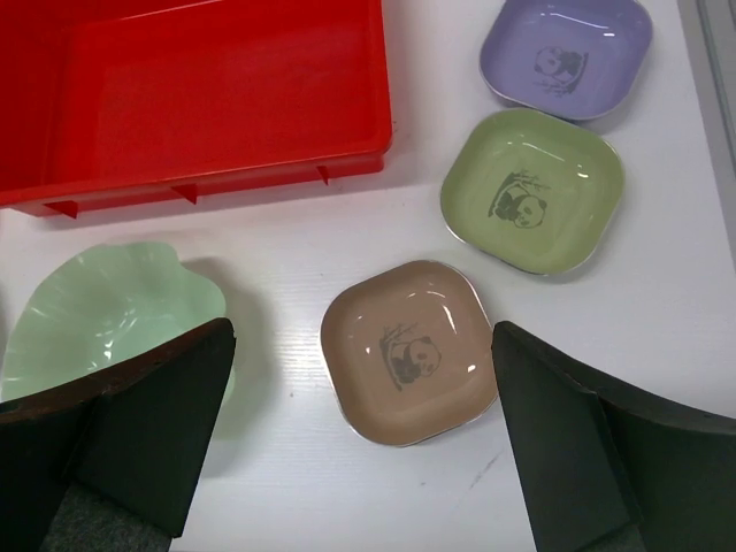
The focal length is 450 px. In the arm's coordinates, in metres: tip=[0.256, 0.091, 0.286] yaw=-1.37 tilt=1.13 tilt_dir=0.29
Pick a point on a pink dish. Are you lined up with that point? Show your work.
Pink dish: at (408, 351)
Going straight down, the gripper lands at: (429, 369)
Error right in the image ≈ -0.018 m
Error up in the image ≈ 0.016 m
Image right, in the arm's axes = (cos(yaw), sin(yaw)) = (cos(-1.37), sin(-1.37)) = (0.199, -0.980)
Image up, in the arm's axes = (-sin(yaw), cos(yaw)) = (0.980, 0.199)
Move = error right * image right + error up * image up = -0.018 * (0.199, -0.980) + 0.016 * (0.980, 0.199) = (0.012, 0.021) m
Target = tip + move = (0.256, 0.091) + (0.012, 0.021) = (0.268, 0.112) m
Distance to move = sqrt(0.012^2 + 0.021^2) = 0.024 m
Lined up (within 0.02 m)? 0.024 >= 0.02, so no
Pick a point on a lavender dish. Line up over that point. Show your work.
Lavender dish: at (566, 52)
Going straight down, the gripper lands at: (429, 369)
Error right in the image ≈ 0.147 m
Error up in the image ≈ 0.313 m
Image right, in the arm's axes = (cos(yaw), sin(yaw)) = (cos(-1.37), sin(-1.37)) = (0.199, -0.980)
Image up, in the arm's axes = (-sin(yaw), cos(yaw)) = (0.980, 0.199)
Move = error right * image right + error up * image up = 0.147 * (0.199, -0.980) + 0.313 * (0.980, 0.199) = (0.336, -0.082) m
Target = tip + move = (0.256, 0.091) + (0.336, -0.082) = (0.592, 0.009) m
Distance to move = sqrt(0.336^2 + (-0.082)^2) = 0.346 m
Lined up before the move (within 0.02 m)? 0.346 >= 0.02, so no
